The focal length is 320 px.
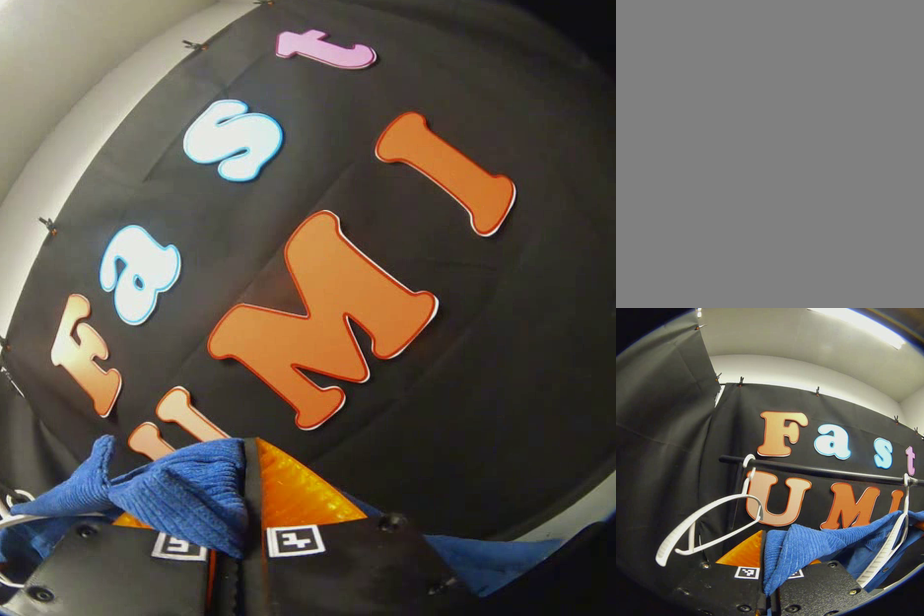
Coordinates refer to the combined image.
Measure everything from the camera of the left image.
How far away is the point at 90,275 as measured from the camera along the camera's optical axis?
676mm

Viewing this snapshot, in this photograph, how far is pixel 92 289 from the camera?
67.0cm

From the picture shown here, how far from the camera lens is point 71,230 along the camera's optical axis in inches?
27.71

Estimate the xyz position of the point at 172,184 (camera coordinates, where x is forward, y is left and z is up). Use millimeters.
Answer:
(655, 308, 340)

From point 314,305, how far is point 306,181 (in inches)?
11.08

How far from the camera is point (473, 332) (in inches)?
21.28

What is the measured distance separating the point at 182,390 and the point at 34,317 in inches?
21.17

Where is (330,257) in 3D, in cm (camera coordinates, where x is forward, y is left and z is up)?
(58.3, -4.5, 10.7)

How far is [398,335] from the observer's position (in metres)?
0.562

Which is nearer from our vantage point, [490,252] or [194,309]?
[490,252]

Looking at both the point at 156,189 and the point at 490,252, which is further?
the point at 156,189

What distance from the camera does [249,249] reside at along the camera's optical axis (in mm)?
611

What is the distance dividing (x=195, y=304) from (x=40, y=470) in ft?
2.377

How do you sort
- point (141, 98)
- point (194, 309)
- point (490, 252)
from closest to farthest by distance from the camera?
1. point (490, 252)
2. point (194, 309)
3. point (141, 98)

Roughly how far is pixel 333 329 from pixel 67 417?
2.254 ft

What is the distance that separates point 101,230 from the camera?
685 mm

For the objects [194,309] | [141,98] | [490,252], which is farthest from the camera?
[141,98]

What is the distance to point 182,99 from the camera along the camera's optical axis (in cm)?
69.5

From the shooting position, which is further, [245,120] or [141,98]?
[141,98]

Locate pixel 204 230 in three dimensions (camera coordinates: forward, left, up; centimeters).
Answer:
(63.2, 21.6, 19.1)

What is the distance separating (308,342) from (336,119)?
538 millimetres

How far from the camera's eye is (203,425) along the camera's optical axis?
60.5 cm

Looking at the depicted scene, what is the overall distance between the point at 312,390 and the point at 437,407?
25.4cm
